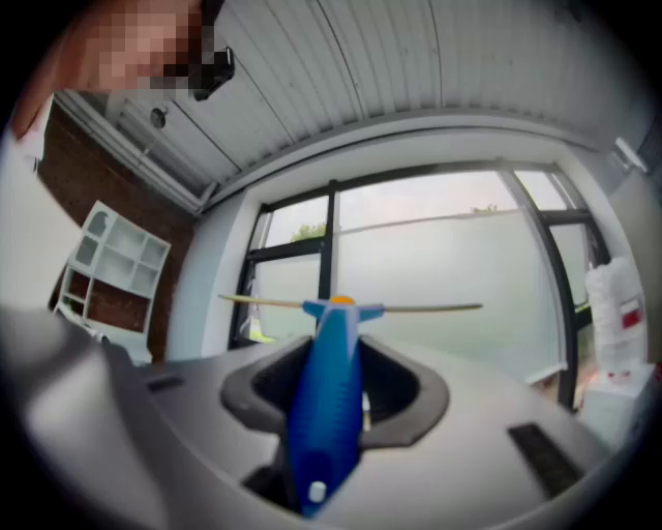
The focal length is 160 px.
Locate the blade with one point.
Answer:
(424,308)

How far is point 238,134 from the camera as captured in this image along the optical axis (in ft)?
4.020

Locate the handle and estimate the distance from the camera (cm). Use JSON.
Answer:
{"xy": [329, 399], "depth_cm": 5.8}

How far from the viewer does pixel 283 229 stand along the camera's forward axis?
5.441 ft

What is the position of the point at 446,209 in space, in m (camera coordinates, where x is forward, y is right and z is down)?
(1.082, 0.917, -0.421)

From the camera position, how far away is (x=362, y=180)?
1.428 meters

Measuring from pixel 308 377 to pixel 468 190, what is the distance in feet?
5.614

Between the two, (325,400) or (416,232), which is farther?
(416,232)

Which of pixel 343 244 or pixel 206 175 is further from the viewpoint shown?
pixel 206 175

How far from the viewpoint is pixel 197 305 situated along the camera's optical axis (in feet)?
3.686

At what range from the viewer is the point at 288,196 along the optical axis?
1.701m

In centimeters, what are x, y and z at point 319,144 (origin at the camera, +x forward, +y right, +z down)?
(121.6, -13.9, -105.8)

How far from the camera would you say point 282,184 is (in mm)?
1541

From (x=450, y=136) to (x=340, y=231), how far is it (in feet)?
4.174

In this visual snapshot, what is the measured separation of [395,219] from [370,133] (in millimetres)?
790

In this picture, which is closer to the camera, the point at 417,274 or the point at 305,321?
the point at 417,274

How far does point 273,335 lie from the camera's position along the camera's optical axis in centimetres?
134.6

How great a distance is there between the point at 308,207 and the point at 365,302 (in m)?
1.172

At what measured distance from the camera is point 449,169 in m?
1.137
